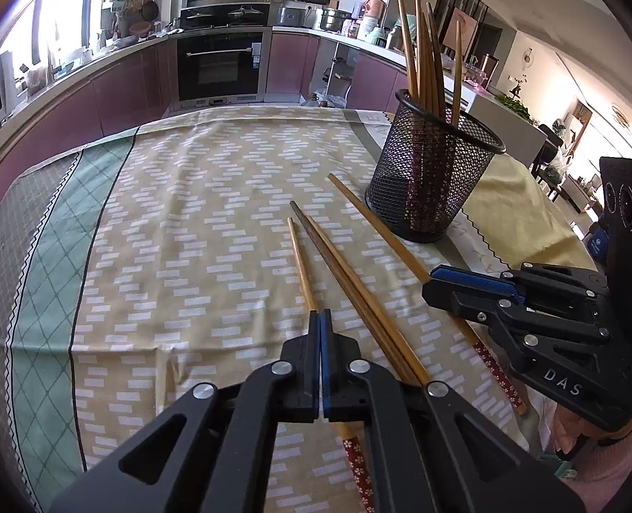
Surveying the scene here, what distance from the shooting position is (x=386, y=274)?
164 mm

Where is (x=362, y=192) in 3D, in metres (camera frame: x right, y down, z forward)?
(0.041, -0.056, 0.214)

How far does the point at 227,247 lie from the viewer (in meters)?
0.16

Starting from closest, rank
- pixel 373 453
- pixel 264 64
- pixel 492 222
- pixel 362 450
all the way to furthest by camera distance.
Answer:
pixel 373 453
pixel 362 450
pixel 492 222
pixel 264 64

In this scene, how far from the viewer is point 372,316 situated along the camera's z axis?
141 mm

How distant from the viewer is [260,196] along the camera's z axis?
0.19 m

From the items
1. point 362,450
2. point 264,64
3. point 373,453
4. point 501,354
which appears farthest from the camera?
point 264,64

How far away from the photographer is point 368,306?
0.478 ft

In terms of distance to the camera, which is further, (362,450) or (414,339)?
(414,339)

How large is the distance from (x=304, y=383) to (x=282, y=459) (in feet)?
0.19

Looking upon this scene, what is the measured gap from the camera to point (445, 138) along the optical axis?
4.80 inches

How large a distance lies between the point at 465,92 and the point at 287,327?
30.84 inches

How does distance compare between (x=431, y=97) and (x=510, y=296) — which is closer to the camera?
(x=510, y=296)

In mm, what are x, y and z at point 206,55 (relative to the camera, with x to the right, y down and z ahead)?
(-932, -1705, 1466)

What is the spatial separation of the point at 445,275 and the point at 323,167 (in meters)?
0.15

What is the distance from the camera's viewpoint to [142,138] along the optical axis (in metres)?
0.22

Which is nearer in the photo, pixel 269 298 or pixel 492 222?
pixel 269 298

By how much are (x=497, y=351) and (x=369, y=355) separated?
0.10 meters

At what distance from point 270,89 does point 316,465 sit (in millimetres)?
2539

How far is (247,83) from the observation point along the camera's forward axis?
6.037 feet

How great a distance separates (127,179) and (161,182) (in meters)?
0.04

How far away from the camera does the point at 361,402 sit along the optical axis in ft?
0.23

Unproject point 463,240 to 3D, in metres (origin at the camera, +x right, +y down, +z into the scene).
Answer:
(0.134, -0.014, 0.200)
